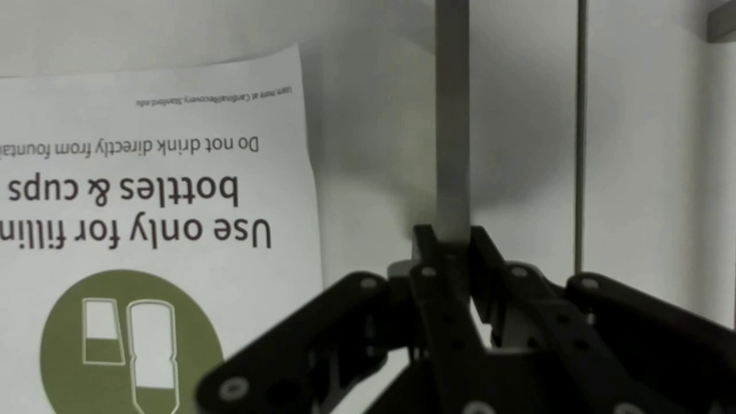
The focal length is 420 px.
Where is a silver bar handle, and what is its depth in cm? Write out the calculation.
Pixel: (453, 126)
Edge pixels: (435, 121), (469, 121)
Apparent size = 469 - 435 = 34 px
Actual size ≈ 1.2 cm
Depth = focal length · actual size / apparent size = 420 · 1.2 / 34 = 14.8 cm
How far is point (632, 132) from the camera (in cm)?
17.7
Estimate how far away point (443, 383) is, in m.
0.075
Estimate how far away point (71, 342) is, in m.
0.211
